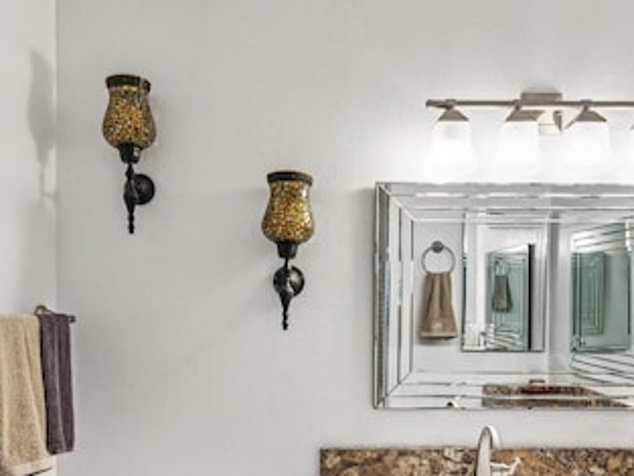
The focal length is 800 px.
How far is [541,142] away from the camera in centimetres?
218

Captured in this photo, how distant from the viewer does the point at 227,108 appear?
86.1 inches

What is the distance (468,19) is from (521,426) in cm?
110

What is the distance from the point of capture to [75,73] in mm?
2202

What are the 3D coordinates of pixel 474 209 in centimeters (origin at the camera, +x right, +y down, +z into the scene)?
(42, -7, 214)

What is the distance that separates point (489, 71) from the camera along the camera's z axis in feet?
7.18

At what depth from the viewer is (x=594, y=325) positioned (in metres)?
2.12

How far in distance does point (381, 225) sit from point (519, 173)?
1.31ft

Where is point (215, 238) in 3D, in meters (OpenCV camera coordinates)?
(-0.27, 0.00, 2.15)

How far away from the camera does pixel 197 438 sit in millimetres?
2099

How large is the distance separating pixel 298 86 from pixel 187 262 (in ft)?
1.83

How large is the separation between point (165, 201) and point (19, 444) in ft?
2.58

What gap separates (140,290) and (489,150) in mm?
1006

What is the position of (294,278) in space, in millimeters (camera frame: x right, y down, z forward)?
(-58, 109, 2102)

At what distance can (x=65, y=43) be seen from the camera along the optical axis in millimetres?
2207

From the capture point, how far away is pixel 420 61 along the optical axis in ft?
7.19

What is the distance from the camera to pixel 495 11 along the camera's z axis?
7.22ft

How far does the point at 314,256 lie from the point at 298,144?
0.30m
